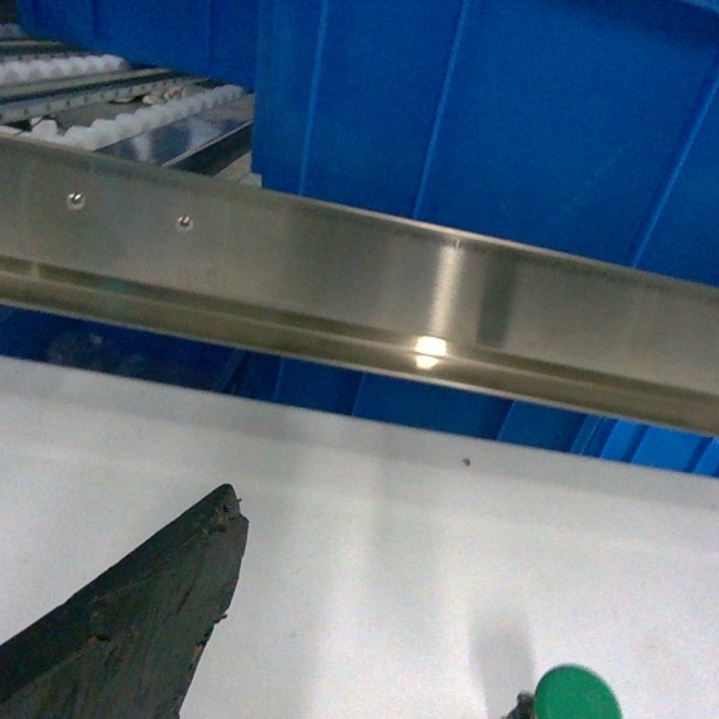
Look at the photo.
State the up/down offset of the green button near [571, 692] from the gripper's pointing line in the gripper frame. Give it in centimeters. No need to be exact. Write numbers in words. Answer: down by seventeen centimetres
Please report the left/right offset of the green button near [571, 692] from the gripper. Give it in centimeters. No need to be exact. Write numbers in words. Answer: right by five centimetres
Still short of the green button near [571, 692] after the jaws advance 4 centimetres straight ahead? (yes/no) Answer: yes
